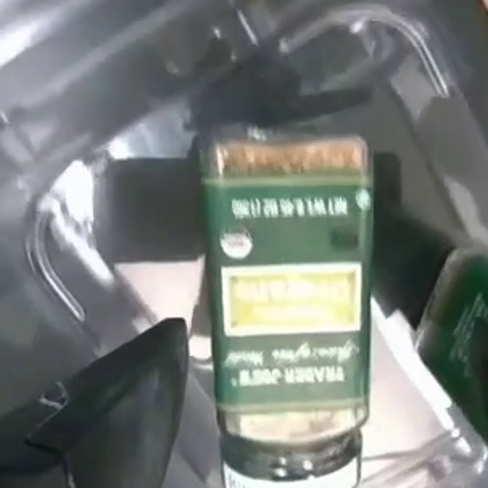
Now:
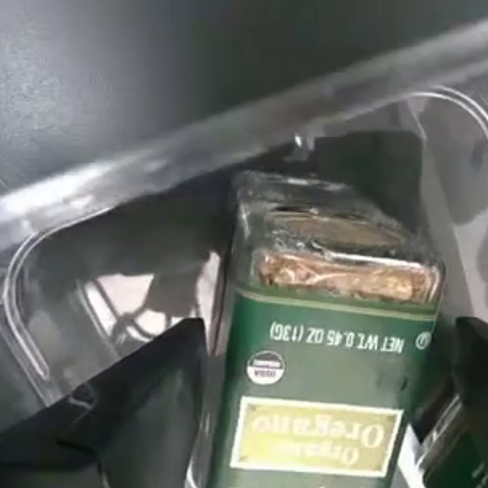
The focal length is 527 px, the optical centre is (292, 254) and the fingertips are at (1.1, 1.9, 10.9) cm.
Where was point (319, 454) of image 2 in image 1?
[298, 314]
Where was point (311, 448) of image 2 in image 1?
[290, 309]
